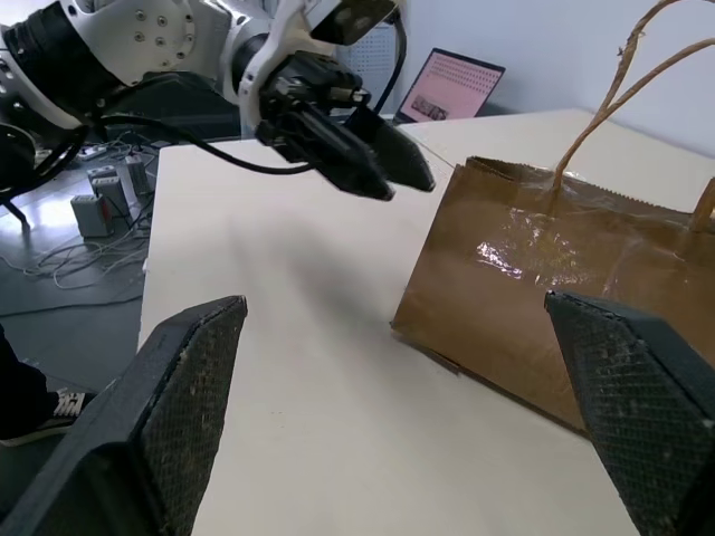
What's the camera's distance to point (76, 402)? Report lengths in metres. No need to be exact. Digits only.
1.15
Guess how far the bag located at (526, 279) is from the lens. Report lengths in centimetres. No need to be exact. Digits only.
28
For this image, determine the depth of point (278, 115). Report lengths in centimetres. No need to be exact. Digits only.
25
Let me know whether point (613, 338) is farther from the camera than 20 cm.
No.
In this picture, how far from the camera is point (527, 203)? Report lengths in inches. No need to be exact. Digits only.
11
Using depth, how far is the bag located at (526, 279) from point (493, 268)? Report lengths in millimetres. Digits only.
22
